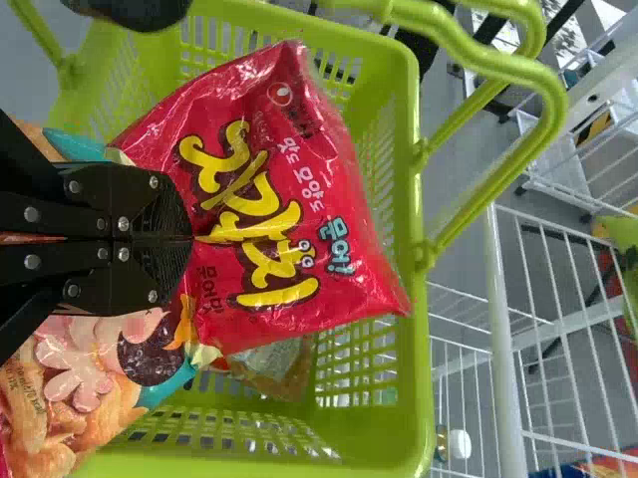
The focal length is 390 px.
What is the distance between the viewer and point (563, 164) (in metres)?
1.93

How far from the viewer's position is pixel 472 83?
219.9 centimetres

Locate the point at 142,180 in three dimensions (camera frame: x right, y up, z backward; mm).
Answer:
(-64, 20, -138)

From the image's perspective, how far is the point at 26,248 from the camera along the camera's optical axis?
94 millimetres

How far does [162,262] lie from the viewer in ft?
0.51

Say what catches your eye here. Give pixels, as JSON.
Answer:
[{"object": "red snack bag", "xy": [249, 188]}]

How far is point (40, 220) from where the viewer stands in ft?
0.32

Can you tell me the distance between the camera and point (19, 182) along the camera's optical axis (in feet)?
0.32

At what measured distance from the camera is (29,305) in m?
0.10

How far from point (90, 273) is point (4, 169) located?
0.04 meters

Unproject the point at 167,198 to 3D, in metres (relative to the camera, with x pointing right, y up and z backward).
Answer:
(-0.063, 0.015, -0.158)

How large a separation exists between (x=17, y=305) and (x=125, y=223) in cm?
4.0

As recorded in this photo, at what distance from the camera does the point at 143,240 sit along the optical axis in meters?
0.14
